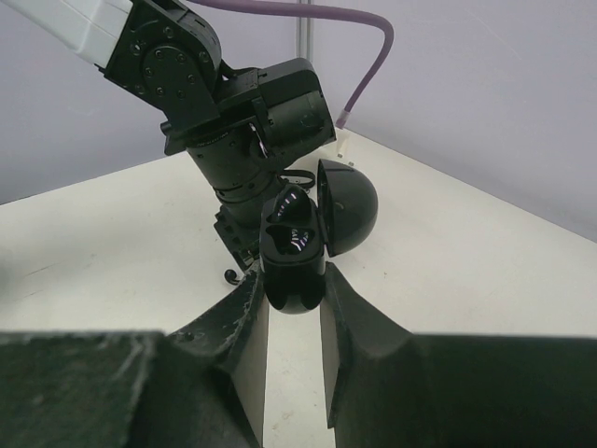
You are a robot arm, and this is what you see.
Operator: depth of the surface at (395, 420)
A) 3.1 cm
B) 5.1 cm
Robot: B
Operator: how far is the surface at (257, 431) from the surface at (395, 420) in real life
A) 27.8 cm
B) 3.1 cm
C) 13.3 cm
D) 6.4 cm
Robot: D
Operator: In this picture, how far from the camera is the surface at (173, 94)?
A) 24.1 cm
B) 47.4 cm
C) 12.3 cm
Robot: A
Operator: Find the depth of the surface at (68, 165).
A) 42.4 cm
B) 69.2 cm
Robot: B
Operator: I'd like the distance from the camera to the surface at (277, 386).
A) 21.9 cm
B) 34.2 cm
Robot: B
